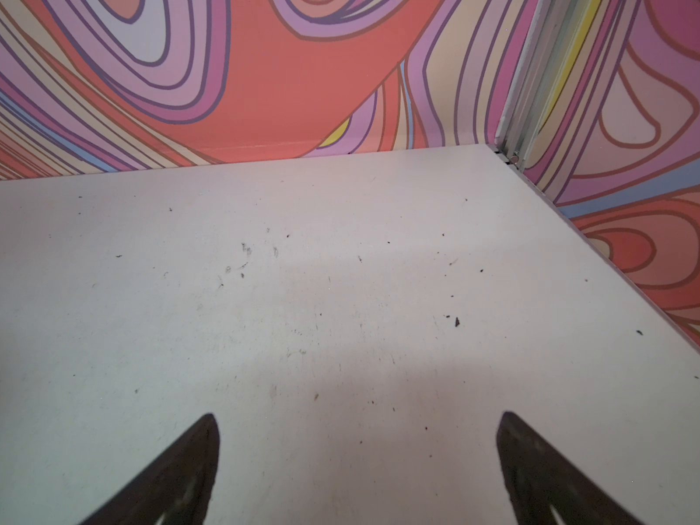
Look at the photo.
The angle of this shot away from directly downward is 45°.
